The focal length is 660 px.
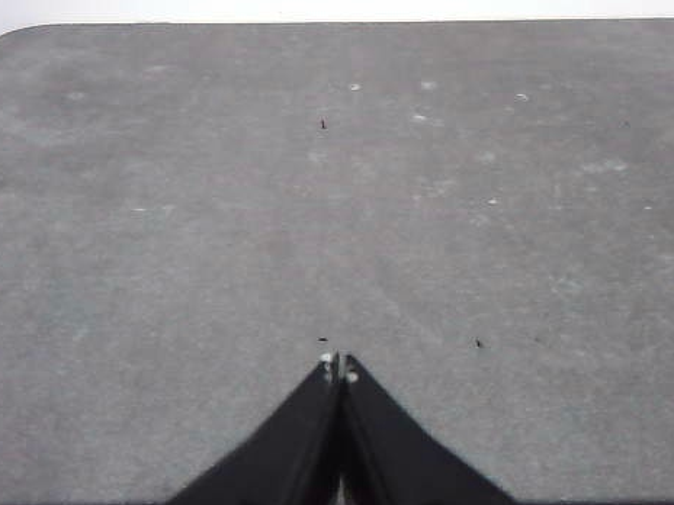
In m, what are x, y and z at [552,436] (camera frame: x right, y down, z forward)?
(0.086, 0.073, 0.264)

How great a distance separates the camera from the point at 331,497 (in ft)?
0.400

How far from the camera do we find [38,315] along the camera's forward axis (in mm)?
326

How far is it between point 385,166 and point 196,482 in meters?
0.385

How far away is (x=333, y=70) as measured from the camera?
0.615m

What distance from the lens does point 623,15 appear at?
2.477 ft

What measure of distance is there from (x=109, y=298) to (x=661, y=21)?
2.247 ft

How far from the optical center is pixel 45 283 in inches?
13.68

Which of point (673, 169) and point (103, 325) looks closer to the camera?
point (103, 325)

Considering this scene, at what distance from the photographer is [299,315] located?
32.3cm

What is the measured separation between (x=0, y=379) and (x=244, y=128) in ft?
0.907

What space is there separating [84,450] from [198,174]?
0.227 meters

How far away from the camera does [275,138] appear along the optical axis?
49.3cm

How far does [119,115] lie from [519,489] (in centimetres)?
42.4

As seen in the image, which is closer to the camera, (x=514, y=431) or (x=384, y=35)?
(x=514, y=431)

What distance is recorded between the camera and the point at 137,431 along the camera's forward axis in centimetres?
26.6

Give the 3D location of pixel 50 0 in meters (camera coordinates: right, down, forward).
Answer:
(-0.317, -0.279, 0.730)

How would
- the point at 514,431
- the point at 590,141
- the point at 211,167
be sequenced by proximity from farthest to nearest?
1. the point at 590,141
2. the point at 211,167
3. the point at 514,431

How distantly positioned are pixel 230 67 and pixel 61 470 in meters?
0.455

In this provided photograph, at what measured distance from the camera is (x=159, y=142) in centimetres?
48.8

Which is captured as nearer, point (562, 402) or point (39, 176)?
point (562, 402)

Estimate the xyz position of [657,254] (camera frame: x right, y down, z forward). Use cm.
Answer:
(17.7, 0.1, 36.6)

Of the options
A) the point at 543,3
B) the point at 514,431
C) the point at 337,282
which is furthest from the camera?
the point at 543,3
